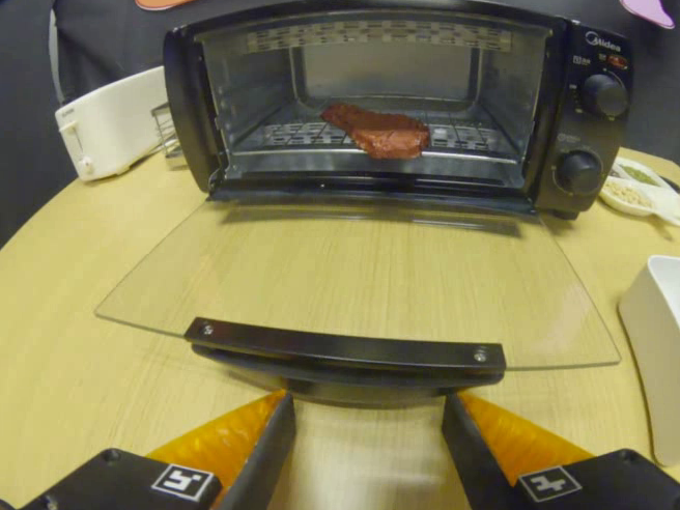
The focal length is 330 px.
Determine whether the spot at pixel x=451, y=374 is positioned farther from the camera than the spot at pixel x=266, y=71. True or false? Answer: false
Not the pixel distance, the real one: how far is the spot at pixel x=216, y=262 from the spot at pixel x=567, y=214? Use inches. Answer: ~11.9 inches
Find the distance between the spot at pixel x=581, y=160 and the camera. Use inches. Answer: It's about 7.5 inches away.
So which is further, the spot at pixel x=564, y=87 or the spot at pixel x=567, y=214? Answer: It would be the spot at pixel x=567, y=214.
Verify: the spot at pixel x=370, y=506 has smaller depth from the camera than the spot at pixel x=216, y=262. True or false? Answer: true
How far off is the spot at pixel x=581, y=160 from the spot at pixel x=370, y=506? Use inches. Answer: 11.0 inches or so.
